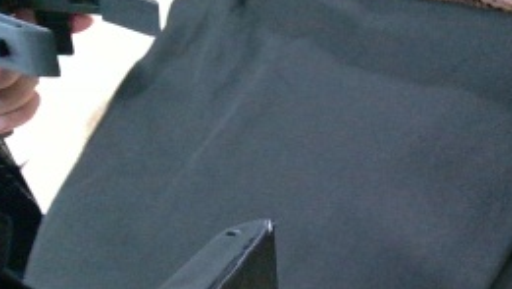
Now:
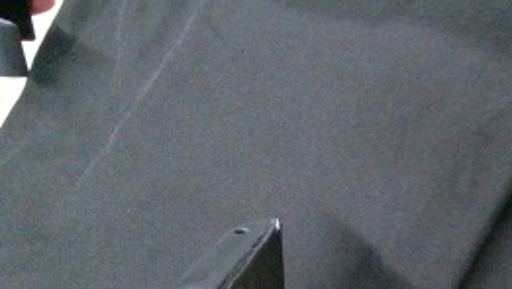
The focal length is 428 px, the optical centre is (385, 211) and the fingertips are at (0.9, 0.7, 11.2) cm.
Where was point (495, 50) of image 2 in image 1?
out of view
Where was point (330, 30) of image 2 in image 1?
[386, 87]
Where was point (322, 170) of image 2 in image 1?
[378, 197]
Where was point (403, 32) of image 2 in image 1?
[448, 94]
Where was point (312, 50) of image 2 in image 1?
[370, 101]
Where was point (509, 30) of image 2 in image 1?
out of view
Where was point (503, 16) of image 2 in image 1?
out of view
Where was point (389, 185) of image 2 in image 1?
[435, 210]
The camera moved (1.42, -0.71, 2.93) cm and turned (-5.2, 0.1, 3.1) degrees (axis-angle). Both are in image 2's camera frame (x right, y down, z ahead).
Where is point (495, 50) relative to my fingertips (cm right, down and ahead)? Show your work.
Match in image 1: out of view, so can't triangulate
Depth by eye: about 10.2 cm
Right of the camera = (x - centre x) * depth / focal length = (495 - 385) * 10.2 / 428 = 2.6 cm
Down from the camera = (y - centre y) * depth / focal length = (50 - 211) * 10.2 / 428 = -3.8 cm
Offset = (right, down, depth) - fingertips = (2.6, -3.8, 10.2) - (0.9, 0.7, 11.2) = (1.7, -4.5, -1.0) cm
If I closed now, would that point be between the fingertips? no
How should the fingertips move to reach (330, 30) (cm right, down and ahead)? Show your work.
Match in image 1: (386, 87)
Lens distortion: small
Corrected for the turn = (386, 87) rotated by (5.2, -0.1, -3.1) degrees = (377, 44)
Shift in x = 377 - 330 = 47 px
Pixels from centre = 377 - 385 = -8 px
Depth = (focal length * move right - pixels from centre * move ahead) / shift = (428 * 1.42 - (-8) * 2.93) / 47 = (607.76 - (-23.44)) / 47 = 631.2 / 47 = 13.4 cm
Right of the camera = (x - centre x) * depth / focal length = (330 - 385) * 13.4 / 428 = -1.7 cm
Down from the camera = (y - centre y) * depth / focal length = (30 - 211) * 13.4 / 428 = -5.7 cm
Offset = (right, down, depth) - fingertips = (-1.7, -5.7, 13.4) - (0.9, 0.7, 11.2) = (-2.6, -6.4, 2.2) cm
If I closed now, would that point be between the fingertips? no
